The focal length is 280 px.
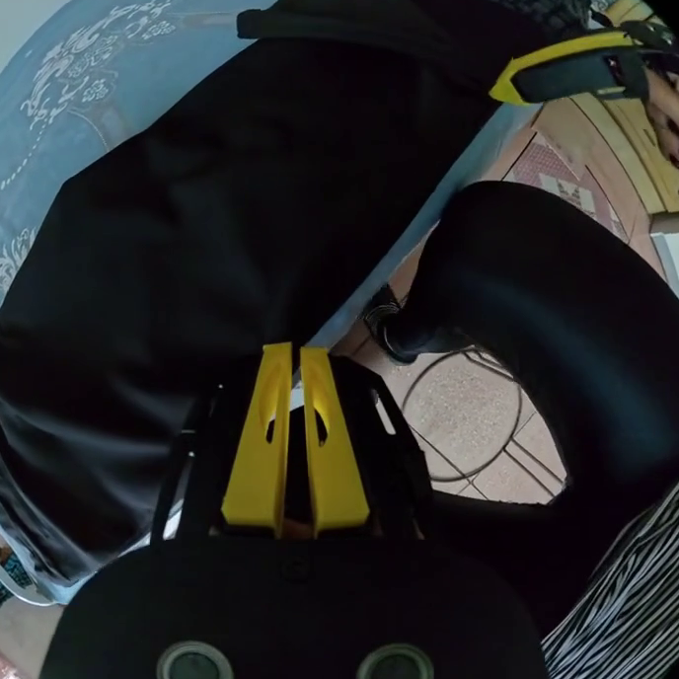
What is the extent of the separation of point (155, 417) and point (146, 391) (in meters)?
0.025

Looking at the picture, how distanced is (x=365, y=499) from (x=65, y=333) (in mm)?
276

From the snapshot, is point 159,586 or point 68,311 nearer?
point 159,586

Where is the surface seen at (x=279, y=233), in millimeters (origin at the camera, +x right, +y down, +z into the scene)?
(-42, -79, 194)

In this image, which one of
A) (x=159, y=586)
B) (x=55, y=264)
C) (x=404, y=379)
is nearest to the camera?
(x=159, y=586)

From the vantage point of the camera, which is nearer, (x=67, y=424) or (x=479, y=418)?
(x=67, y=424)

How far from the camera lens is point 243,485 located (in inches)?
2.45

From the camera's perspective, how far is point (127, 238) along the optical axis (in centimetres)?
17.9

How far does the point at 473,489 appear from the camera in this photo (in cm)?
88.4

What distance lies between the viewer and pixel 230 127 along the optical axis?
0.603 ft

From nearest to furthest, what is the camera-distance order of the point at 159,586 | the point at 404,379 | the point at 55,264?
the point at 159,586 → the point at 55,264 → the point at 404,379

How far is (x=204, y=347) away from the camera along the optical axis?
7.81 inches

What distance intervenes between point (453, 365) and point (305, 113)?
0.783 metres

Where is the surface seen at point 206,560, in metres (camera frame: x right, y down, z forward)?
(-0.026, 0.045, 0.041)

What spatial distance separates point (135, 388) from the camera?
0.191 meters

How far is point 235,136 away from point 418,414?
83.0 cm

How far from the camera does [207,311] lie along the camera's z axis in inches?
7.74

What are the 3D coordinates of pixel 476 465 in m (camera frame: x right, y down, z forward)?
(0.503, 0.433, 0.872)

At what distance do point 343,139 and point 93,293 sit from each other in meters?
0.244

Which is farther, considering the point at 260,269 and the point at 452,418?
the point at 452,418

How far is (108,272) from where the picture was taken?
0.176 meters

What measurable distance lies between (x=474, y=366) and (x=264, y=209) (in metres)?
0.814

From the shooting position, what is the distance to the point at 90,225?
6.45 inches
